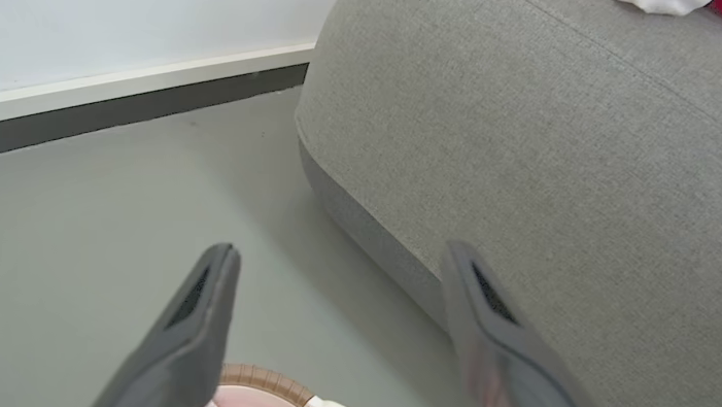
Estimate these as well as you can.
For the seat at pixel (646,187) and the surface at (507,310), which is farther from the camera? The seat at pixel (646,187)
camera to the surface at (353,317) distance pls Roughly 0.520 meters
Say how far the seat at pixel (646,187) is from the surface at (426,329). Roughly 0.282 meters
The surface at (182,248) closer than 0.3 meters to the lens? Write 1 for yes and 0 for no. 0
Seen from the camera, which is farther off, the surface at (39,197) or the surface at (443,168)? The surface at (39,197)
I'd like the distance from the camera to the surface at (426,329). Roughly 0.540 meters
